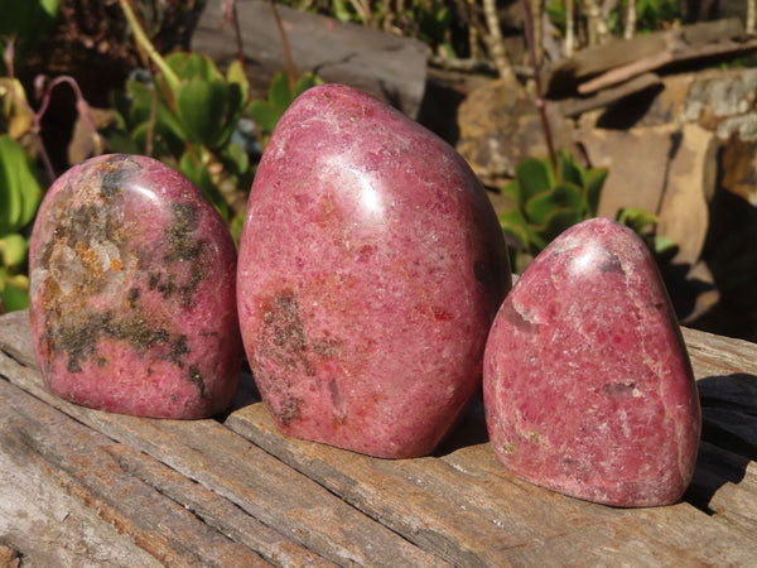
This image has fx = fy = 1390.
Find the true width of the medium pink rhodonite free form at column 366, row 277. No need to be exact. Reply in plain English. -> The medium pink rhodonite free form at column 366, row 277 is roughly 93 mm across.
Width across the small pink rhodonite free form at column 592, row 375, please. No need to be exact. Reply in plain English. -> In reality, the small pink rhodonite free form at column 592, row 375 is 68 mm wide.
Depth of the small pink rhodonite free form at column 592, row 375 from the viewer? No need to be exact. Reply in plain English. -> From where the picture was taken, the small pink rhodonite free form at column 592, row 375 is about 455 mm away.
